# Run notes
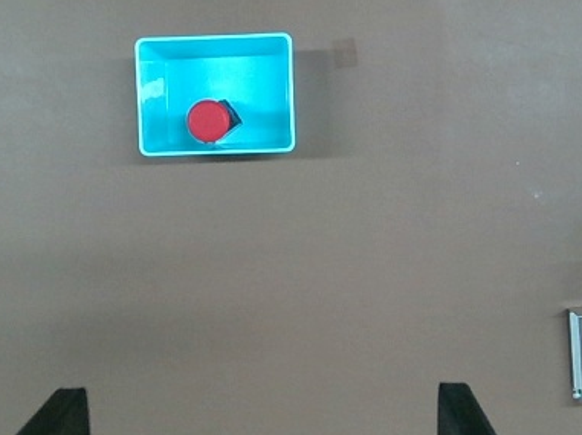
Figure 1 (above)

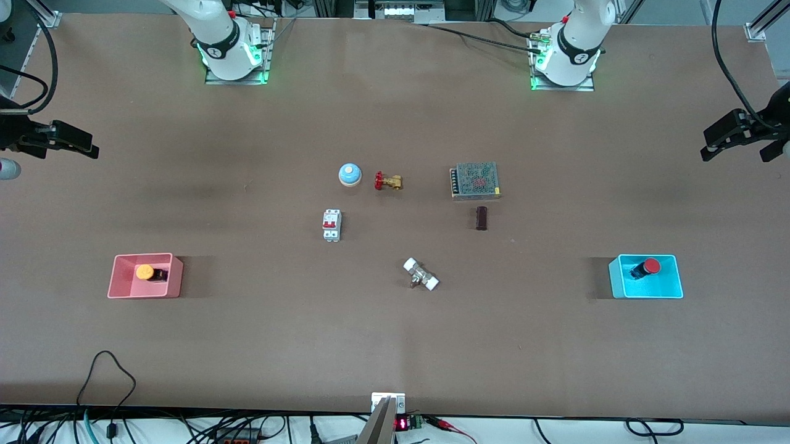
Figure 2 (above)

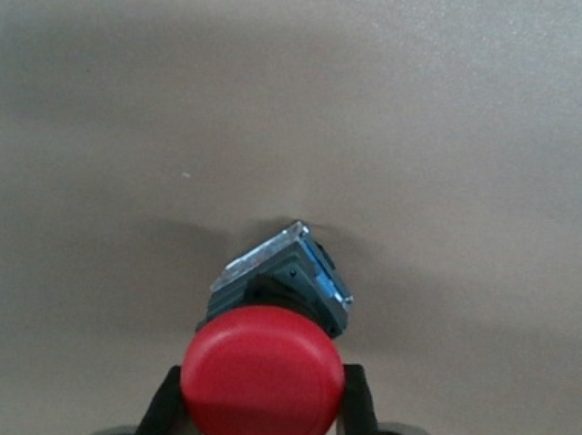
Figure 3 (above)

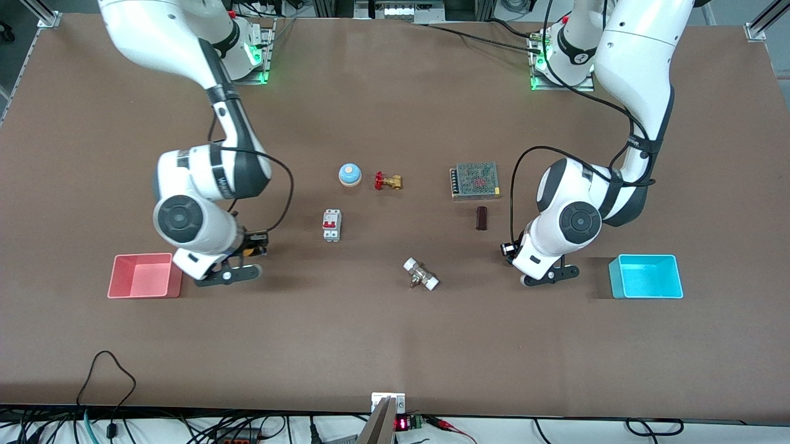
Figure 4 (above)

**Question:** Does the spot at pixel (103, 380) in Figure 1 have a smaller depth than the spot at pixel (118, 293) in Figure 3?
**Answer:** no

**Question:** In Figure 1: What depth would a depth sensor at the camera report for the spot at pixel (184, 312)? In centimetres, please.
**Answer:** 63.3 cm

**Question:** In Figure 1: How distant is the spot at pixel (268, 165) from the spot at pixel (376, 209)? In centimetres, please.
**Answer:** 12.1 cm

